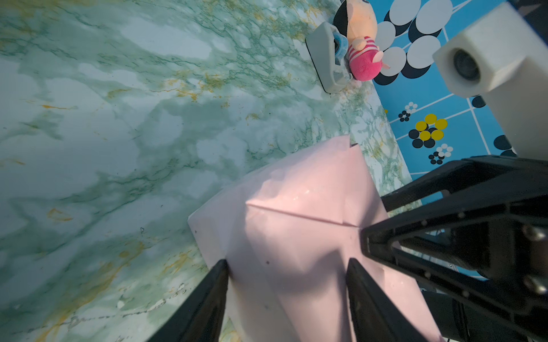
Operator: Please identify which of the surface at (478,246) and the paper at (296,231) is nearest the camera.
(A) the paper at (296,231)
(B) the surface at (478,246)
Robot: (A)
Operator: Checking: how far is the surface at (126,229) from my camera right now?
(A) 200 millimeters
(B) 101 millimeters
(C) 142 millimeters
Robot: (C)
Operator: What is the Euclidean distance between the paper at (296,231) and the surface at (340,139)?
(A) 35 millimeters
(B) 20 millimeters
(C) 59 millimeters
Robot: (C)
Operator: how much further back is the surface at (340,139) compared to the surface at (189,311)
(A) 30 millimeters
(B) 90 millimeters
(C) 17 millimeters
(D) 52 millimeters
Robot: (D)
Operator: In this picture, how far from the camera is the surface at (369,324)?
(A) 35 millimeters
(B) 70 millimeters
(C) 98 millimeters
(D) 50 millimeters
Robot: (B)
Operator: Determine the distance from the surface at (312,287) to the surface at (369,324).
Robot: 22 millimeters
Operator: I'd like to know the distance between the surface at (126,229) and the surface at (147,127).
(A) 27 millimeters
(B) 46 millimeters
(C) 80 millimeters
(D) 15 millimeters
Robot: (C)
